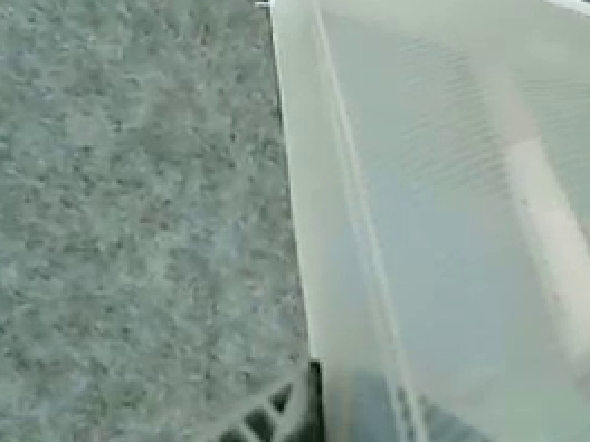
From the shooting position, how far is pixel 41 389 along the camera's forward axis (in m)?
0.24

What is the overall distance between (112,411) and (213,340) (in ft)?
0.09

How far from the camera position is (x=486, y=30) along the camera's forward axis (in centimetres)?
27.2

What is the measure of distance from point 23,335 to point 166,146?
5.5cm

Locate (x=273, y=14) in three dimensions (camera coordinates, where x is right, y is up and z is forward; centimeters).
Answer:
(-0.5, 5.1, 25.7)

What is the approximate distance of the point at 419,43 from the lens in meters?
0.26

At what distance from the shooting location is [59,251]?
245 mm

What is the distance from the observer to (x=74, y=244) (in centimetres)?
24.5

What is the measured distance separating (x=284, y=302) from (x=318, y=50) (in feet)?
0.20

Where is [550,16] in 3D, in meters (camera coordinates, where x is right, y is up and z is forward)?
(0.070, 0.057, 0.277)

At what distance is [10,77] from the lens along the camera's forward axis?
24.8 centimetres

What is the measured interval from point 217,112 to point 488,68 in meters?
0.07

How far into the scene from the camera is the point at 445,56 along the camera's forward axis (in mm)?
265

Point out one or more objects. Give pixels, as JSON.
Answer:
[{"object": "pale pen", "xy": [564, 264]}]

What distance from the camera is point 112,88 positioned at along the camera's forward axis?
9.87 inches
